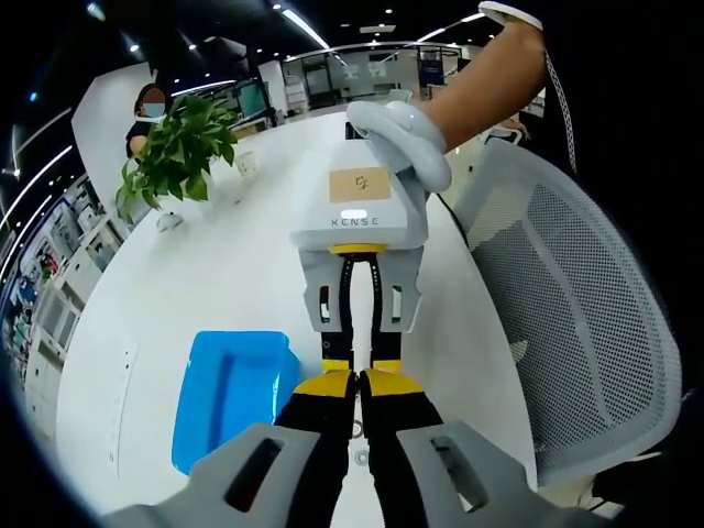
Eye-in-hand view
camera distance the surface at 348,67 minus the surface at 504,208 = 3693 mm
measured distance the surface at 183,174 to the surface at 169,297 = 299 mm
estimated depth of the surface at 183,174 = 416 mm
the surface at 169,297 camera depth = 338 mm
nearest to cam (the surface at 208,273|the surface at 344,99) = the surface at 208,273
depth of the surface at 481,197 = 328 mm
